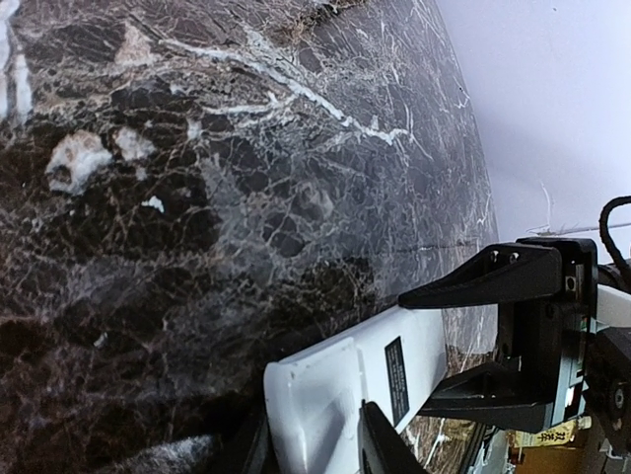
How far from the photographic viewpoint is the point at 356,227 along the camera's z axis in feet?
0.499

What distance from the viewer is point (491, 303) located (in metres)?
0.138

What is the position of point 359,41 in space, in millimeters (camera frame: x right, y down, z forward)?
(32, -122, 184)

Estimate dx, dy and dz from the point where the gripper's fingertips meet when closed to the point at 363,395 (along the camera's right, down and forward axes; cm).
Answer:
(1.7, 0.0, 1.5)

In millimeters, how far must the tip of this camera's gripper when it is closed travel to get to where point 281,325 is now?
32

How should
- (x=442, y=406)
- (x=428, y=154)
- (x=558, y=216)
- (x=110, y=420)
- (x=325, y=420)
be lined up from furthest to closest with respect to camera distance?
(x=558, y=216) > (x=428, y=154) > (x=442, y=406) > (x=325, y=420) > (x=110, y=420)

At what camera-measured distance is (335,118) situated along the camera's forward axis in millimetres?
149

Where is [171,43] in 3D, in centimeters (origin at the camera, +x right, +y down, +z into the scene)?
(-4.1, -5.8, 8.4)

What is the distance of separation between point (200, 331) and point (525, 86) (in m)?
0.681

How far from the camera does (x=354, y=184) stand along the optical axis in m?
0.155

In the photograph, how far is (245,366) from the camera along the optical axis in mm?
95

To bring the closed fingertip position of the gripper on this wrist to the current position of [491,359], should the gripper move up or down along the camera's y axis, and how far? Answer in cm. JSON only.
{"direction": "down", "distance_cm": 12.0}

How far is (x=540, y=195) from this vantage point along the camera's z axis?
21.23 inches

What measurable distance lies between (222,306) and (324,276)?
49mm

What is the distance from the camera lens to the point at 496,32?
0.503m

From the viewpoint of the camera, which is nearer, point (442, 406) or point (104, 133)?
point (104, 133)

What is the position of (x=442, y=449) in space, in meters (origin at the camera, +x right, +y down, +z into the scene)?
(0.115, 0.179, 0.233)

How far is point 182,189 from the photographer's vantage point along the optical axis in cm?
8.6

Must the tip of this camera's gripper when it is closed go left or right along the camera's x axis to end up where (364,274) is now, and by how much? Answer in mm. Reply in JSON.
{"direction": "right", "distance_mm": 24}

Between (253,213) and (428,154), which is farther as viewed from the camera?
(428,154)

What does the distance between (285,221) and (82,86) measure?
7.7 centimetres

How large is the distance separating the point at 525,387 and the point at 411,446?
0.082 meters

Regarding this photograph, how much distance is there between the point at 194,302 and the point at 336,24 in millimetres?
166

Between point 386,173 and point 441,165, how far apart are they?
0.404ft

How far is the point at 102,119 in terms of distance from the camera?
6.8cm

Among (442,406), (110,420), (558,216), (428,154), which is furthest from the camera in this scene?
(558,216)

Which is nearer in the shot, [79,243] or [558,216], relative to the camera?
[79,243]
